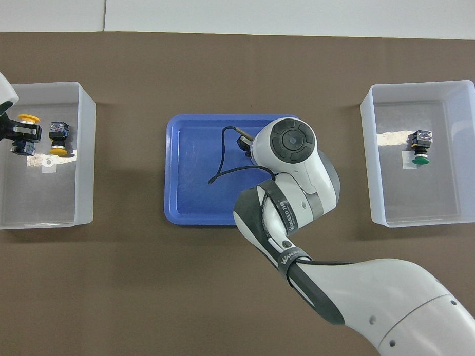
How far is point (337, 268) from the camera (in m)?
0.460
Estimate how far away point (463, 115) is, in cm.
86.3
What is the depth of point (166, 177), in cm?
85.8
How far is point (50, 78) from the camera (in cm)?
90.7
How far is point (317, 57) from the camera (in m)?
0.927
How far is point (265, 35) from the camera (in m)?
0.933
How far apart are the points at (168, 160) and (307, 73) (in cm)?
42.3
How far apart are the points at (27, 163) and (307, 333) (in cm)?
80.2
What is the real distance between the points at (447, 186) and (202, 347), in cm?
71.5
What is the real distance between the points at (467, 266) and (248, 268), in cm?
53.0
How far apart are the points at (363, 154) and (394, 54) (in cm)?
28.6
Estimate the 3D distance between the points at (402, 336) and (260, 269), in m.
0.494
